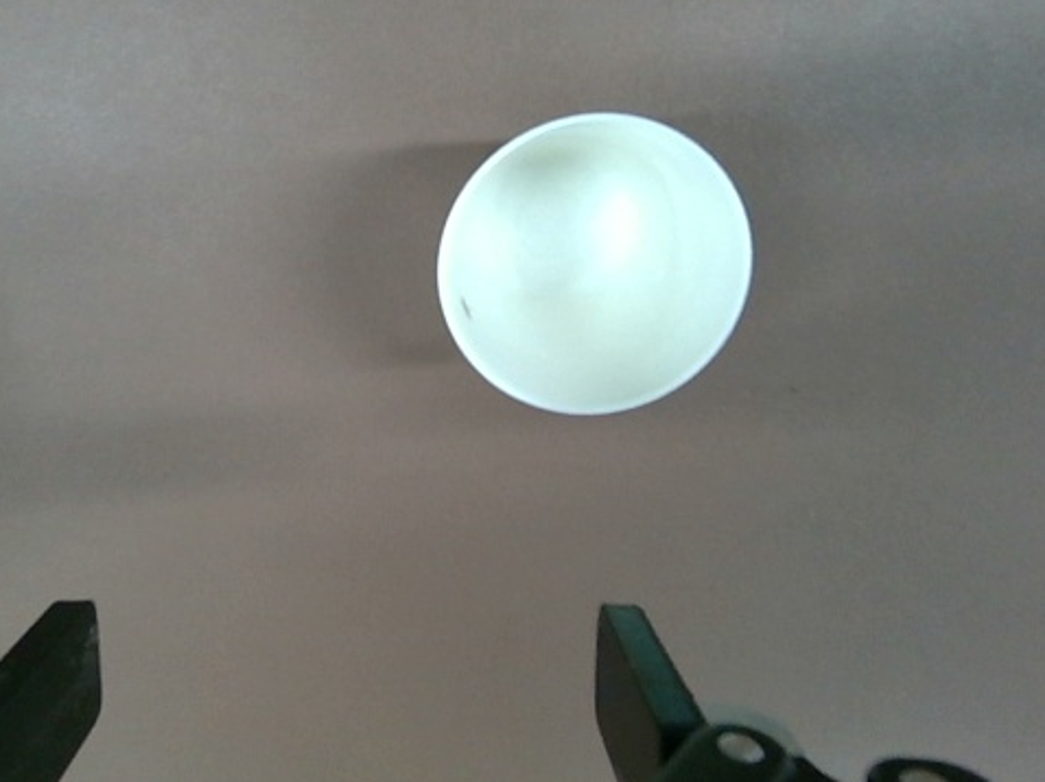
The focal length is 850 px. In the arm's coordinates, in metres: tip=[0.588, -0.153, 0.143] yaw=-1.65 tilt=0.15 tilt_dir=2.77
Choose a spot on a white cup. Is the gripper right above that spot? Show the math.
White cup: pixel (595, 256)
Spot straight below the gripper: (389, 404)
Offset right in the picture ≈ 0.073 m
Offset up in the picture ≈ 0.054 m
Picture right, in the arm's axes = (cos(yaw), sin(yaw)) = (cos(-1.65), sin(-1.65)) = (-0.079, -0.997)
Picture up, in the arm's axes = (-sin(yaw), cos(yaw)) = (0.997, -0.079)
Move = offset right × picture right + offset up × picture up = 0.073 × (-0.079, -0.997) + 0.054 × (0.997, -0.079) = (0.048, -0.077) m
New position = tip + move = (0.588, -0.153) + (0.048, -0.077) = (0.636, -0.230) m
Distance to move = √(0.048² + (-0.077)²) = 0.091 m
Lined up (within 0.02 m)? 0.091 ≥ 0.02, so no
